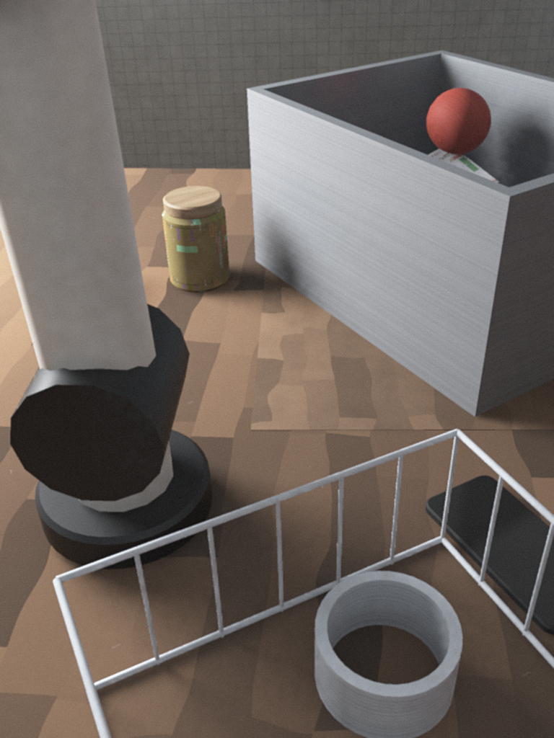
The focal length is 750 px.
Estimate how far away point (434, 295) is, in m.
0.703
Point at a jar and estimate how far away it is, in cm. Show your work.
Position in the image: (196, 238)
Edge pixels: (190, 187), (203, 291)
Size in pixels = √((203 − 190)² + (291 − 187)²) = 105 px
Actual size ≈ 12.6 cm
Depth = focal length × actual size ÷ size in pixels = 750 × 12.6 ÷ 105 = 90.0 cm
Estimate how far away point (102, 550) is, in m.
0.558
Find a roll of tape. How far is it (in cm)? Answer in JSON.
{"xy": [402, 612], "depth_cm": 51.4}
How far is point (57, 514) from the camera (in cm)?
57.5
